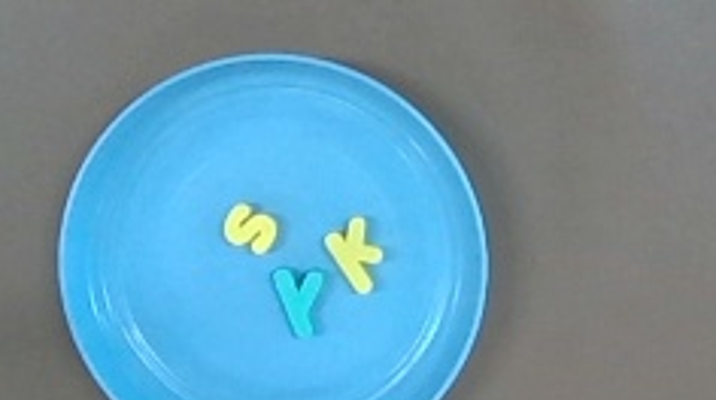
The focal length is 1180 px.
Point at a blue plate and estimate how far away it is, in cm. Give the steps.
Location: (268, 374)
Opposite edges: (59, 265), (486, 265)
Apparent span = 486 − 59 = 427 px
Real span ≈ 19.8 cm
Depth = focal length × real span / apparent span = 1180 × 19.8 / 427 = 54.7 cm
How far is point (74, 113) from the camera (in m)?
0.56
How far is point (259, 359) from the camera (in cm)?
56.5
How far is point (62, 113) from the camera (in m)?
0.56
